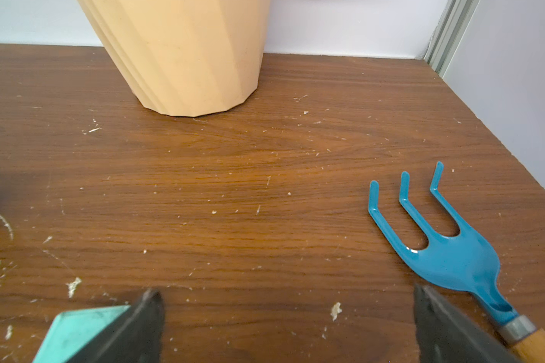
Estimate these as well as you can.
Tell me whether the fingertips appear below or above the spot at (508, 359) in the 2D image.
above
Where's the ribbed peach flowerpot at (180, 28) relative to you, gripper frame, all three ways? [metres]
0.079 meters left, 0.083 meters up, 0.172 meters forward
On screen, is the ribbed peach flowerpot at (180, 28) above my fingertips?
yes
